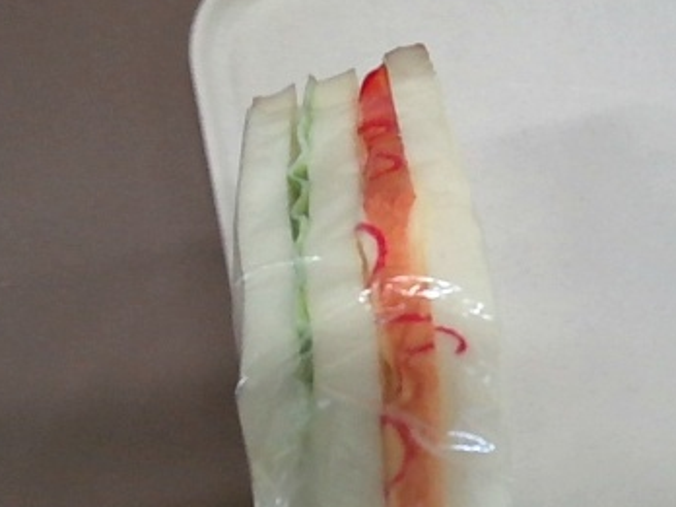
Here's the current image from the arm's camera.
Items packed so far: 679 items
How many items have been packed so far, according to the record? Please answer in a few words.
679 items
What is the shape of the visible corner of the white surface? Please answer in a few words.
Rounded
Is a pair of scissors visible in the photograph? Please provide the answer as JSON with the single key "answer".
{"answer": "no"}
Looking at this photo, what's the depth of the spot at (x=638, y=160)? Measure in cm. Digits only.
26.2
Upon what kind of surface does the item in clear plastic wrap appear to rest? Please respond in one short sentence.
The wrapped item rests on a white, tray-like surface.
